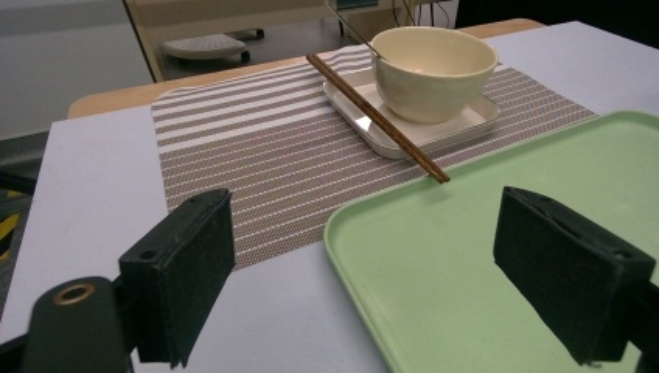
What's the actual width across the cream bowl? In cm, please.
=> 10.1
How far do you reckon the cream bowl seen at (x=411, y=72) is from the wooden chopstick seen at (x=334, y=80)? In cm, please.
=> 10.4
Say which is nearer to the lens: the wooden chopstick or the cream bowl.
=> cream bowl
